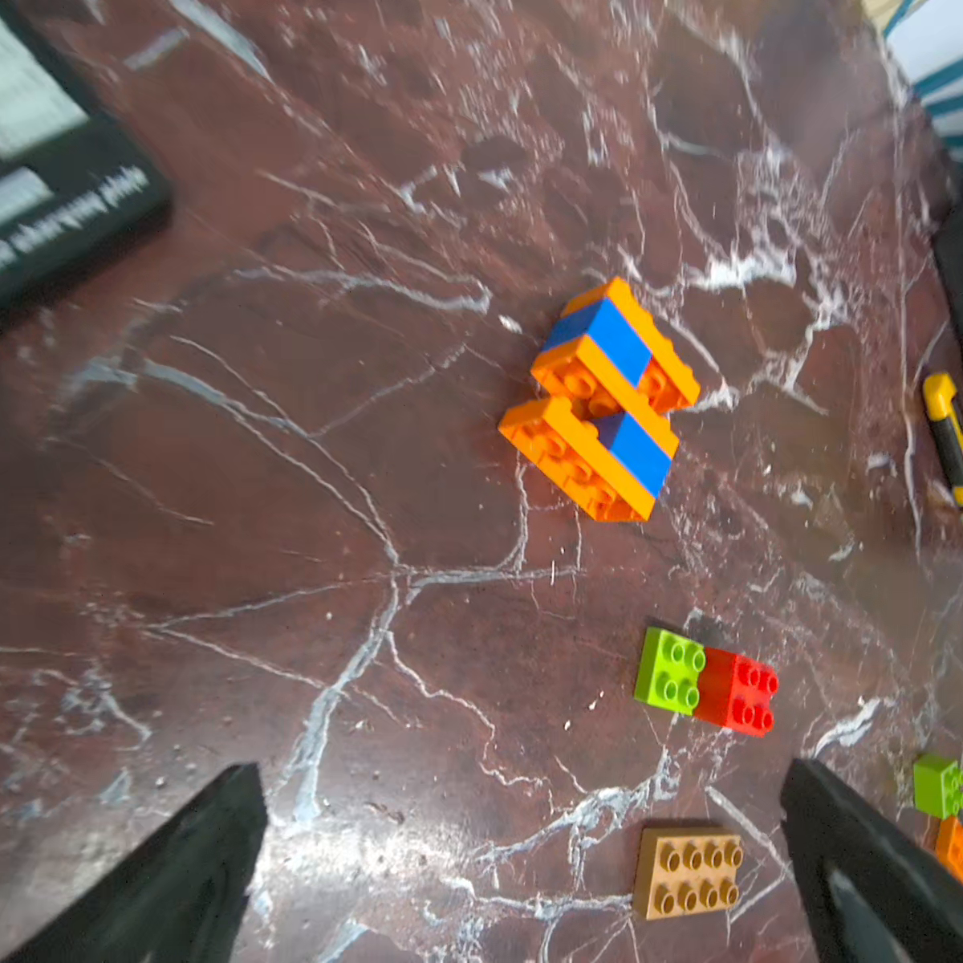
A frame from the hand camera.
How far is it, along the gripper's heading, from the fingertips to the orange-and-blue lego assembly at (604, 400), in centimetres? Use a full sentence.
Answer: The along-axis distance from the fingertips to the orange-and-blue lego assembly at (604, 400) works out to 15.0 centimetres.
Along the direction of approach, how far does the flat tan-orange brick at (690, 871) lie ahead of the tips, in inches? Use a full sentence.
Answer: Measured along the approach axis, the fingertips are short of the flat tan-orange brick at (690, 871) by 3.4 inches.
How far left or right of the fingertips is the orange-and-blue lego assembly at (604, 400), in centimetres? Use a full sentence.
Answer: The lateral shift required before the jaws line up with the orange-and-blue lego assembly at (604, 400) is 3.5 centimetres right.
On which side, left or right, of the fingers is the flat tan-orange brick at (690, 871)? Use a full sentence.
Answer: The flat tan-orange brick at (690, 871) lies to the gripper's right.
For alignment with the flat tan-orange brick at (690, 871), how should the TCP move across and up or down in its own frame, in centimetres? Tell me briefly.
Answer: It's 8.1 centimetres right and 18.1 centimetres down.
